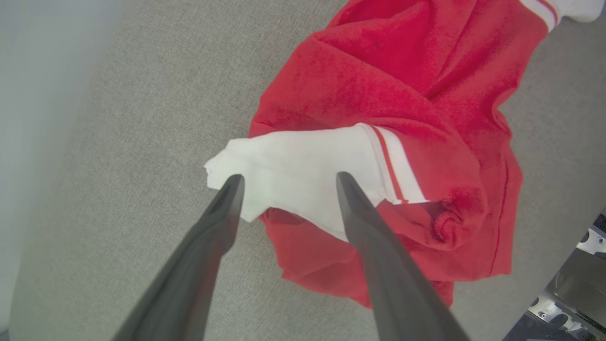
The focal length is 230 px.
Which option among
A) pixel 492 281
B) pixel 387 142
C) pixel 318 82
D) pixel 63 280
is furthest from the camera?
pixel 63 280

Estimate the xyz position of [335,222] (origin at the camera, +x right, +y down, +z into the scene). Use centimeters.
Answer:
(2.0, 3.7, 14.0)

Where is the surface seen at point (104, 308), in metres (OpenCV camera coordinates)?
(-0.221, 0.164, 0.243)

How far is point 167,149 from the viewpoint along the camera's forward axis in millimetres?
222

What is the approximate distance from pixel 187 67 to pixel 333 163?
173 millimetres

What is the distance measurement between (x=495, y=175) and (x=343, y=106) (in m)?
0.122

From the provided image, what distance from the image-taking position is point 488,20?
0.162 metres

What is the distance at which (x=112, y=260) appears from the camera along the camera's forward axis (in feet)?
0.782

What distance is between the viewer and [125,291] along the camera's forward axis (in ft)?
0.774

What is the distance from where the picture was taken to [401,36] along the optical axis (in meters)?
0.158

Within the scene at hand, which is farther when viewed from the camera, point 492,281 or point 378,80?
point 492,281

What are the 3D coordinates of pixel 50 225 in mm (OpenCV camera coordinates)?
(-306, 77, 262)

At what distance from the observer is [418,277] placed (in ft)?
0.194

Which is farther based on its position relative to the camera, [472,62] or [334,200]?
[472,62]

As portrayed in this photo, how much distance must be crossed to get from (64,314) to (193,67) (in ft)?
1.109

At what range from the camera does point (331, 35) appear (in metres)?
0.156

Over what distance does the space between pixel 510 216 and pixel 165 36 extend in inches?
13.22

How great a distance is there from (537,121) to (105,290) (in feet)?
1.479

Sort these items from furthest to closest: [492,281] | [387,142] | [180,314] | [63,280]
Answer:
[63,280]
[492,281]
[387,142]
[180,314]

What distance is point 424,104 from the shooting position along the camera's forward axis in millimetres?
146

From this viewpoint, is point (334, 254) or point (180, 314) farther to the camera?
point (334, 254)

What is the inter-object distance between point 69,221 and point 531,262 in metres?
0.479

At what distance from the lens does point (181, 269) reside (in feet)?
0.202
